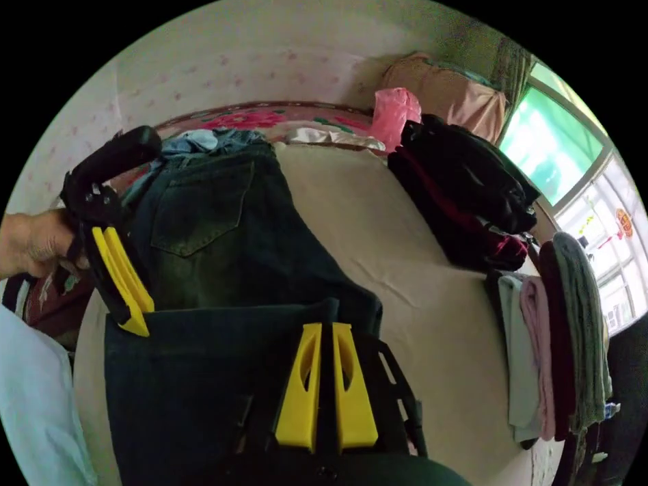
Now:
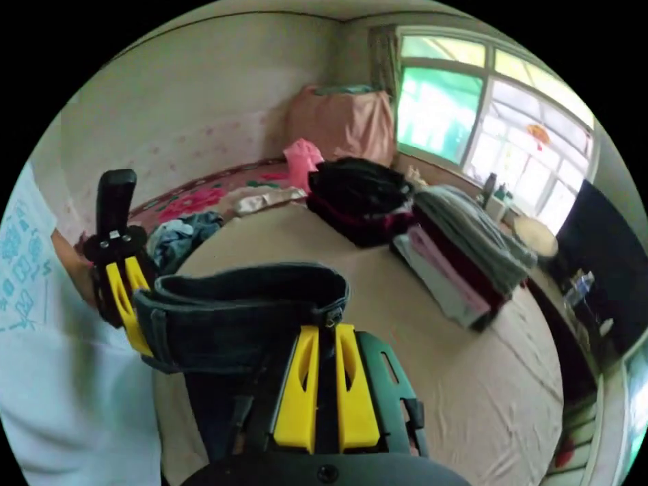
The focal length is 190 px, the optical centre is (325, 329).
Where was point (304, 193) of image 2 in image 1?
[386, 148]
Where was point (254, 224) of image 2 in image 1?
[305, 158]
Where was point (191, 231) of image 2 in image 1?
[213, 145]
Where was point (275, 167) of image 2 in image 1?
[354, 116]
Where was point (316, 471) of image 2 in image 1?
on the gripper
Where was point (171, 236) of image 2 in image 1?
[179, 146]
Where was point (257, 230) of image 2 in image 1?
[304, 167]
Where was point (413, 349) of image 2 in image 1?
[459, 464]
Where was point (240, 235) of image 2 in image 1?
hidden
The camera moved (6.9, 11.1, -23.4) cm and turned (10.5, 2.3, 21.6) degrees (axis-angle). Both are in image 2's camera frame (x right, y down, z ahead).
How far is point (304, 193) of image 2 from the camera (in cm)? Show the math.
In image 1: (386, 148)
Lens distortion: too large to triangulate
Estimated depth ≈ 93.7 cm
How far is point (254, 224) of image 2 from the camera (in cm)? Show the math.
In image 1: (305, 158)
Lens distortion: too large to triangulate
Estimated depth ≈ 68.1 cm
